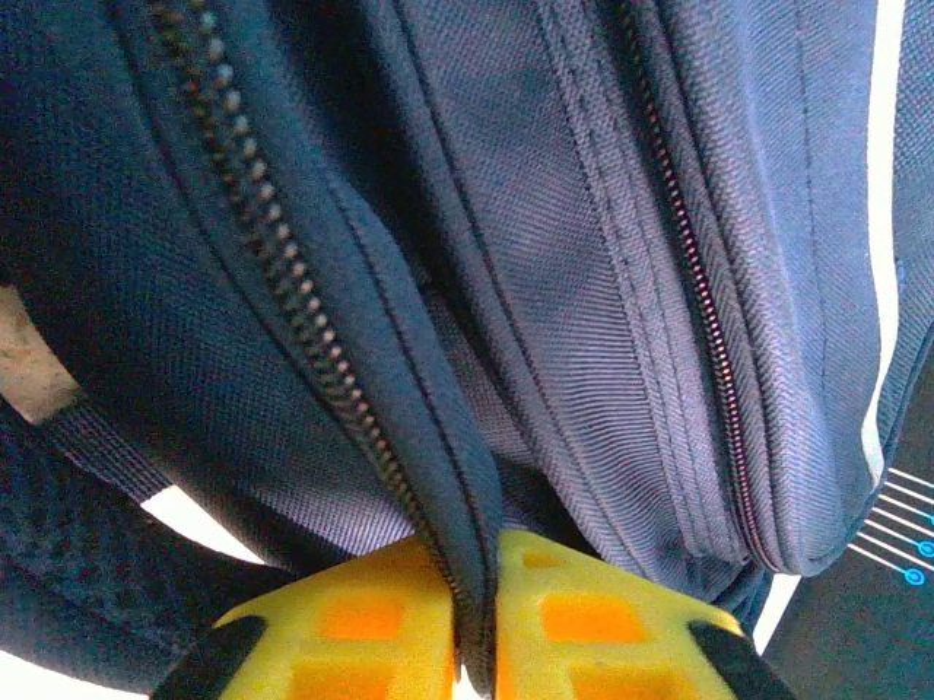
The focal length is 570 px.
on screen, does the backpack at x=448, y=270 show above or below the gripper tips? above
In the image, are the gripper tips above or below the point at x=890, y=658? above
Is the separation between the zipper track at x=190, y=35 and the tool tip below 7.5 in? yes
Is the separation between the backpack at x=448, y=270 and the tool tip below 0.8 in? no
